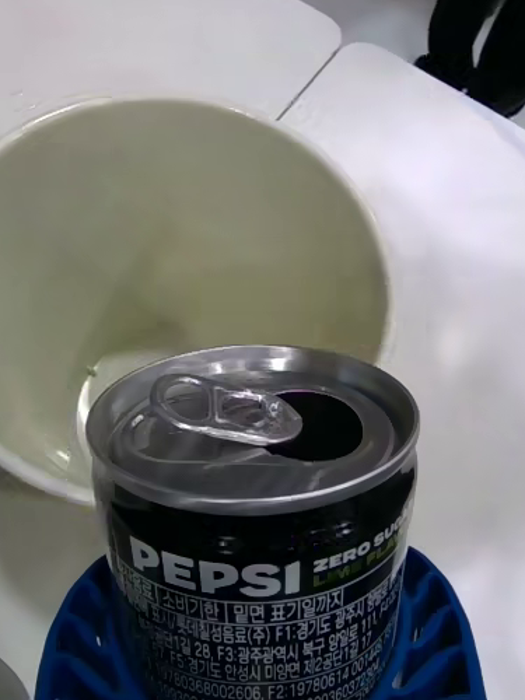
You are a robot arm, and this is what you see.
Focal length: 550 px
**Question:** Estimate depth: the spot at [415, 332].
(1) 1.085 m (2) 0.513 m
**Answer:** 2

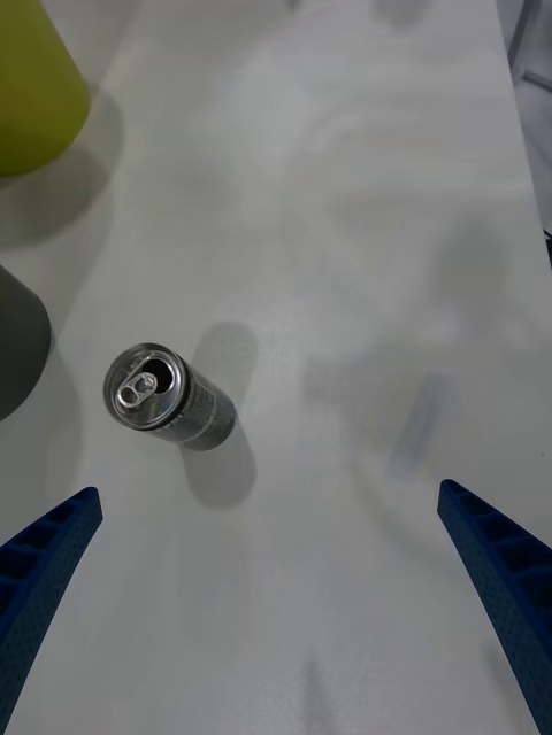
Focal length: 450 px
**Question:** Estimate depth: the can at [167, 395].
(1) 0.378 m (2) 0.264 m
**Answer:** 2

